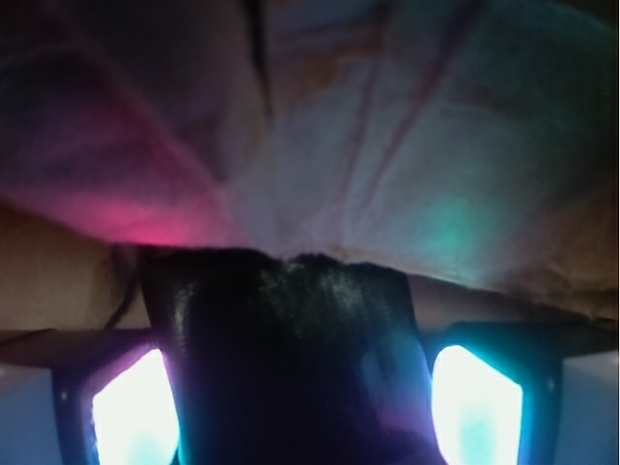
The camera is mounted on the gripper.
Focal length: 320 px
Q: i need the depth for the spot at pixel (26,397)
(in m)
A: about 0.040 metres
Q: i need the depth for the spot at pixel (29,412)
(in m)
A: about 0.040 metres
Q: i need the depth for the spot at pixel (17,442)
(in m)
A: about 0.040 metres
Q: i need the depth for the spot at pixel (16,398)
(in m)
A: about 0.039 metres
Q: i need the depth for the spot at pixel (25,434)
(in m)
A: about 0.040 metres
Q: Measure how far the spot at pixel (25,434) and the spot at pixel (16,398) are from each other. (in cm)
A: about 0.5 centimetres
